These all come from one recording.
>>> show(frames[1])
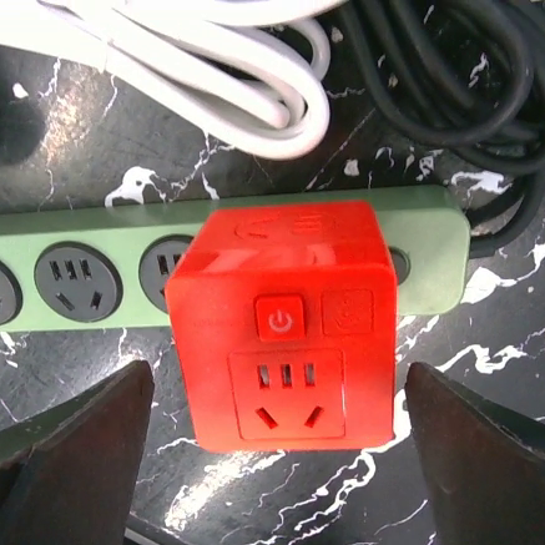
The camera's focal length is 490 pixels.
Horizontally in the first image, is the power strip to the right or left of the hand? right
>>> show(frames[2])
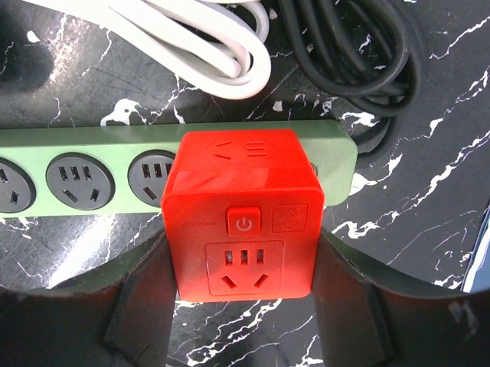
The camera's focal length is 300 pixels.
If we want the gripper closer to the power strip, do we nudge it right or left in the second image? left
